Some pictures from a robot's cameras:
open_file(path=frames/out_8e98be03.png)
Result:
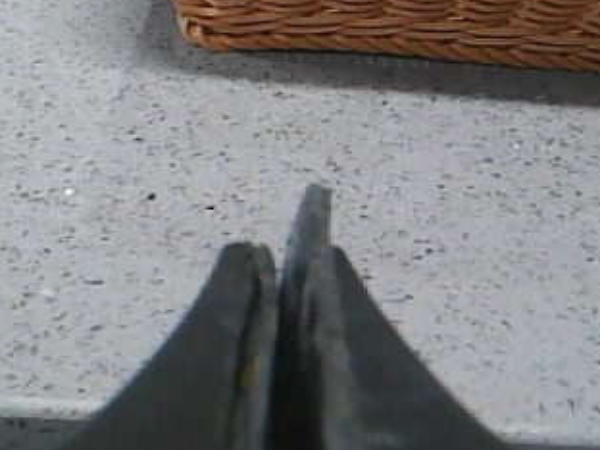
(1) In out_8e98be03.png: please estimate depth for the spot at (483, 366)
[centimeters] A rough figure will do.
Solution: 21 centimeters
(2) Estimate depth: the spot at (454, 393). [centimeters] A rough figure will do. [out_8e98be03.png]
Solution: 20 centimeters
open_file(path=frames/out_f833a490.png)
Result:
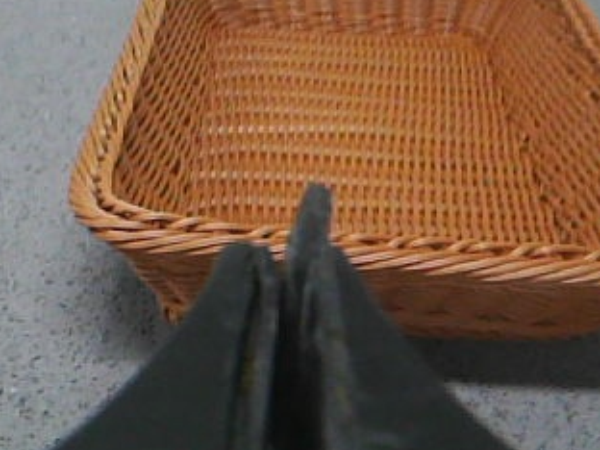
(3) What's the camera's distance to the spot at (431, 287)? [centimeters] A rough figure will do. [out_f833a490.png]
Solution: 34 centimeters
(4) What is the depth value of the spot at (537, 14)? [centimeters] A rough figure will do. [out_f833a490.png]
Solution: 54 centimeters
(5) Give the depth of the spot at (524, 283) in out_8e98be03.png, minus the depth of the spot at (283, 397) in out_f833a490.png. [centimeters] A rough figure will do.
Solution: 12 centimeters
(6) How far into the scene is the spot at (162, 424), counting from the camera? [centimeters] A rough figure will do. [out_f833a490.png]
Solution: 8 centimeters
